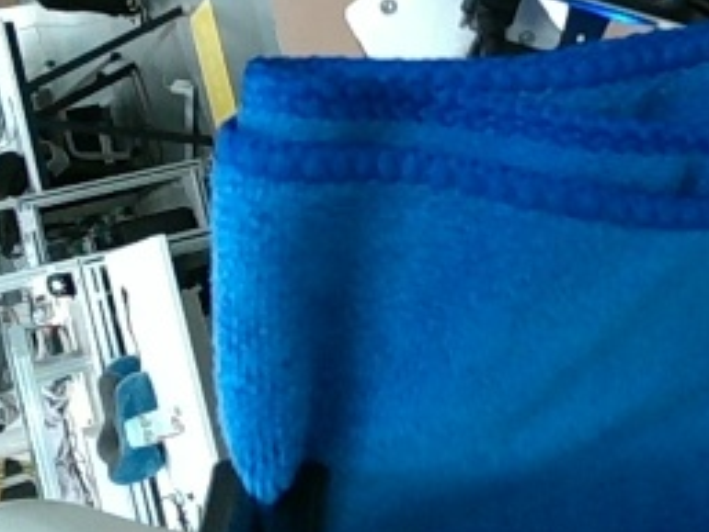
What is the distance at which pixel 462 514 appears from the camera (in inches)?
6.39

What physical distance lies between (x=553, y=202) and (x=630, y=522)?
5.3 centimetres

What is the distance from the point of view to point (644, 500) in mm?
168

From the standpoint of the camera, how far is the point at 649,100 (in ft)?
0.519

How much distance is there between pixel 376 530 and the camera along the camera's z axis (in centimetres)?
16.0

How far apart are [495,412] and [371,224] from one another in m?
0.035

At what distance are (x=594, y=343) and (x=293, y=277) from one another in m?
0.046

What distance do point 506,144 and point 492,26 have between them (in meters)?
0.203

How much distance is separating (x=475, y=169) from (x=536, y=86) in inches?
0.62

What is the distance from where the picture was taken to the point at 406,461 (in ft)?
0.522

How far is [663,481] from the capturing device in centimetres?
16.8

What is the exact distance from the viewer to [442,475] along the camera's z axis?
16.1cm

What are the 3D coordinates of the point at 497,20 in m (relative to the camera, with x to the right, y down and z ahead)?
(0.046, -0.079, 0.337)

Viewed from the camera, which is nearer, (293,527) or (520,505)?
(293,527)

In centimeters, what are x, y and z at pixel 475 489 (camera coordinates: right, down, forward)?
(1.8, 3.2, 16.2)

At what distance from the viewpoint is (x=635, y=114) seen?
0.517 ft

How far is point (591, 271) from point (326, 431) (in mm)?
44

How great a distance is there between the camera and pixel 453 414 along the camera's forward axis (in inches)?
6.23

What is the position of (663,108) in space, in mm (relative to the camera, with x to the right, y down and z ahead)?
(46, -24, 159)
